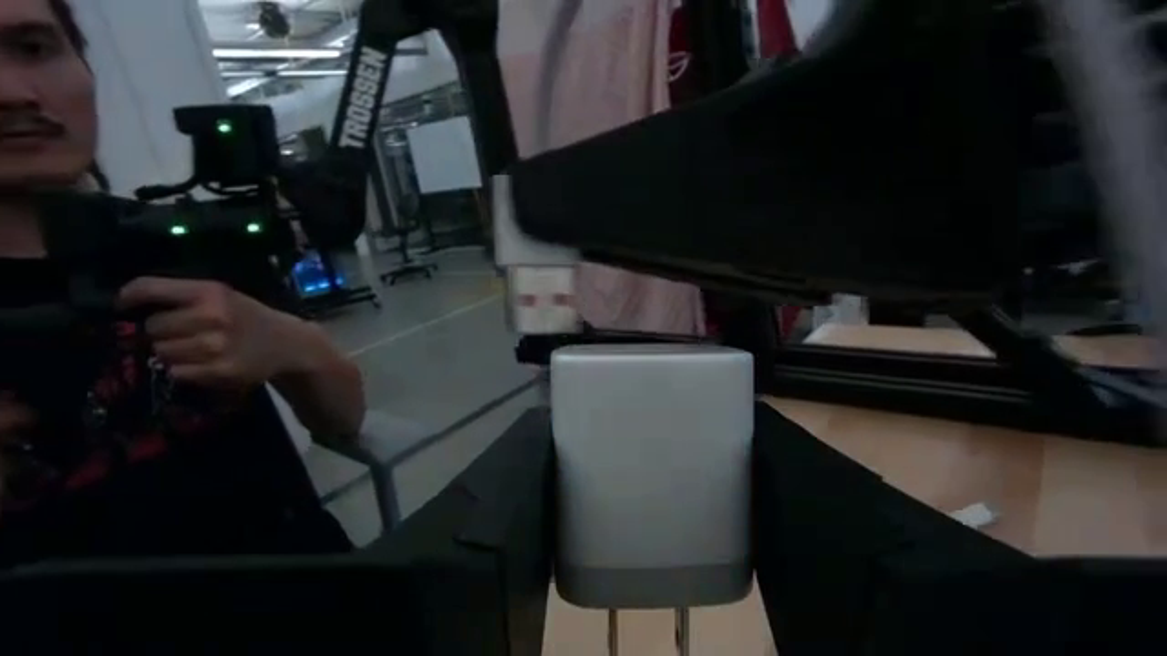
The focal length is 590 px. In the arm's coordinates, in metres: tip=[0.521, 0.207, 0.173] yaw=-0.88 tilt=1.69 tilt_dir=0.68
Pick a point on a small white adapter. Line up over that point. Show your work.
Small white adapter: pixel (651, 476)
Going straight down, the gripper lands at: (645, 430)
Error right in the image: about -0.001 m
Error up in the image: about -0.024 m
Image right, in the arm's axes = (cos(yaw), sin(yaw)) = (cos(-0.88), sin(-0.88)) = (0.637, -0.771)
Image up, in the arm's axes = (-sin(yaw), cos(yaw)) = (0.771, 0.637)
Move = error right * image right + error up * image up = -0.001 * (0.637, -0.771) + (-0.024) * (0.771, 0.637) = (-0.019, -0.015) m
Target = tip + move = (0.521, 0.207) + (-0.019, -0.015) = (0.502, 0.192) m
Distance to move = sqrt((-0.019)^2 + (-0.015)^2) = 0.024 m
Lined up before moving (within 0.02 m)? 0.024 >= 0.02, so no
